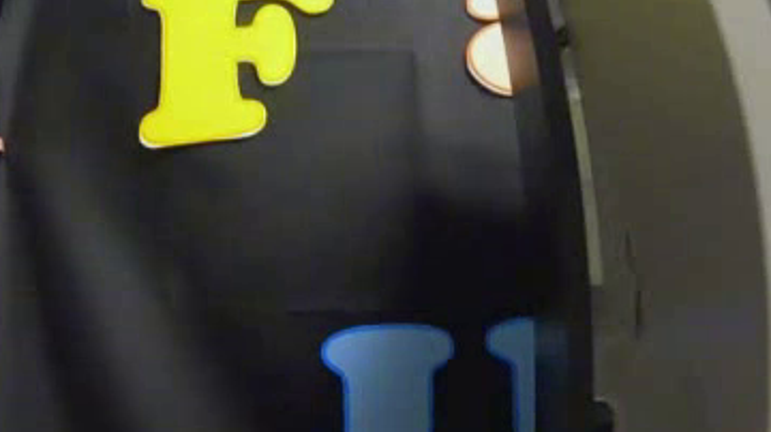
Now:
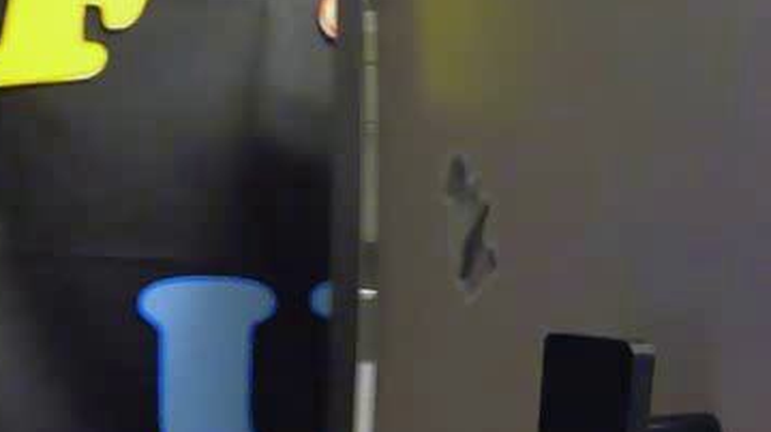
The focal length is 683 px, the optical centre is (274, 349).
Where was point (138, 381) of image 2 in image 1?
[323, 428]
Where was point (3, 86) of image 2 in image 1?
[168, 146]
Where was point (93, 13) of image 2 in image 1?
[246, 70]
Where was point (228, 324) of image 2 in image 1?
[409, 370]
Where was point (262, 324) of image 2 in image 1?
[442, 368]
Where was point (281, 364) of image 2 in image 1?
[462, 406]
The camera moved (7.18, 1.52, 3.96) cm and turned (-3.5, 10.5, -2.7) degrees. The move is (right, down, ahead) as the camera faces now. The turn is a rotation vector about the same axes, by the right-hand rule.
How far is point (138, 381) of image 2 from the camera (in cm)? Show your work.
Same point in image 1: (323, 428)
Lens distortion: too large to triangulate
Depth by eye ≈ 87.1 cm
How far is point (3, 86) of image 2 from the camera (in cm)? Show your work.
Same point in image 1: (168, 146)
Lens distortion: too large to triangulate
Depth by eye ≈ 82.3 cm
